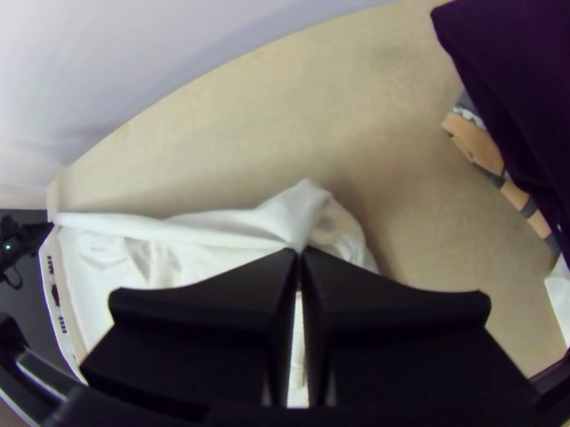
- Determine the distance from the surface at (431, 177) to the surface at (163, 18).
(A) 6.0 inches (B) 22.7 inches (C) 44.2 inches (D) 11.7 inches
- D
- Give me the range from the camera to the surface at (112, 144).
(A) 28.6 inches (B) 11.7 inches (C) 18.3 inches
- B
- Can you tell me whether the surface at (464, 181) or the surface at (340, 92) is closer to the camera?
(A) the surface at (464, 181) (B) the surface at (340, 92)
- A
- From where this photo was taken, how far away is the surface at (431, 177)?
(A) 14.2 inches (B) 3.0 inches (C) 8.5 inches (D) 5.0 inches
- D
- Looking at this photo, what's the depth of the surface at (163, 18)?
(A) 8.5 inches (B) 4.3 inches (C) 16.8 inches
- A
- How far away does the surface at (248, 198) sit from the point where this was shot?
(A) 16.0 inches (B) 7.3 inches
- B
- I want to know how far the surface at (378, 20) is from the camera.
(A) 8.6 inches (B) 14.3 inches (C) 5.2 inches
- C
